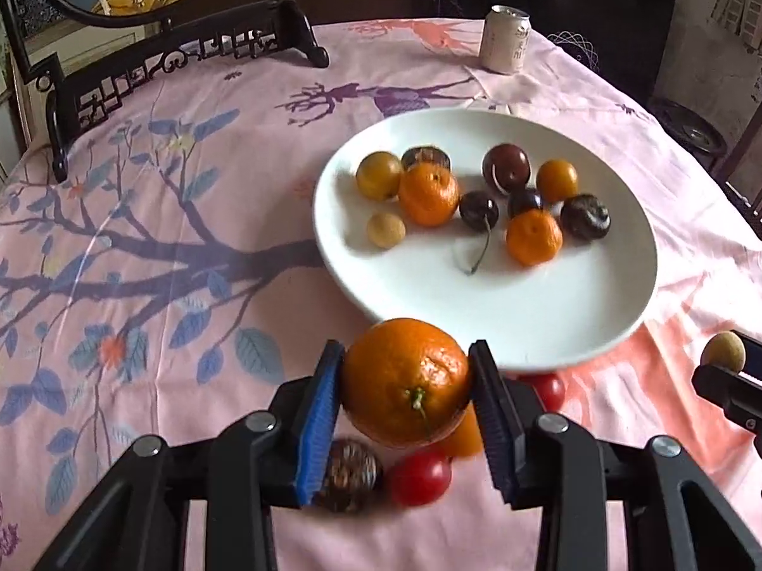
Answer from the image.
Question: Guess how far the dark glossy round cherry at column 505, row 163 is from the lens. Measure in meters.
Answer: I'd estimate 0.290 m.

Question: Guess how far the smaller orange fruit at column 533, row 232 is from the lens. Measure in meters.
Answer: I'd estimate 0.248 m.

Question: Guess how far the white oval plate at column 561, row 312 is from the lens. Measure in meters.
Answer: I'd estimate 0.241 m.

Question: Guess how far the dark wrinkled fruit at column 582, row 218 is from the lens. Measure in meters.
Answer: I'd estimate 0.271 m.

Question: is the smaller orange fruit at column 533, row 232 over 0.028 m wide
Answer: yes

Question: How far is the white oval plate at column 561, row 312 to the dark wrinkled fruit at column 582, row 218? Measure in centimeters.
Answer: Somewhere around 7.8 cm.

